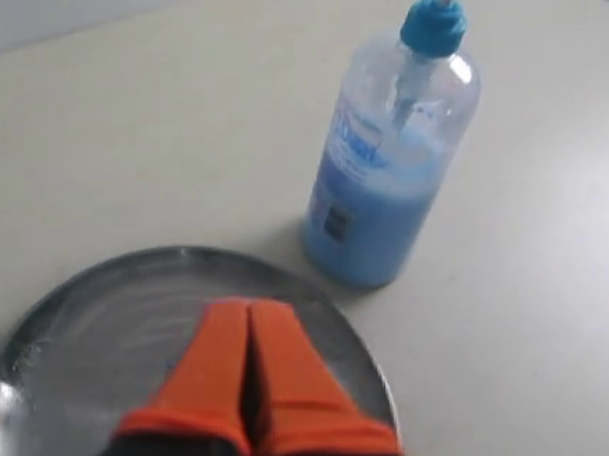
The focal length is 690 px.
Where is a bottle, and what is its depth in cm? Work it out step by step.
Location: (409, 90)
Edge pixels: (345, 77), (464, 128)
Span in the image = sqrt((464 - 345)^2 + (128 - 77)^2) = 129 px
Actual span ≈ 8.0 cm
Depth = focal length * actual span / span in the image = 690 * 8.0 / 129 = 42.8 cm
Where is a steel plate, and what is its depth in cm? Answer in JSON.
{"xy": [94, 349], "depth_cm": 46.0}
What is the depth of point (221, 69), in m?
0.694
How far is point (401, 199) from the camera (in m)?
0.458
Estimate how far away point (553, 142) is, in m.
0.673
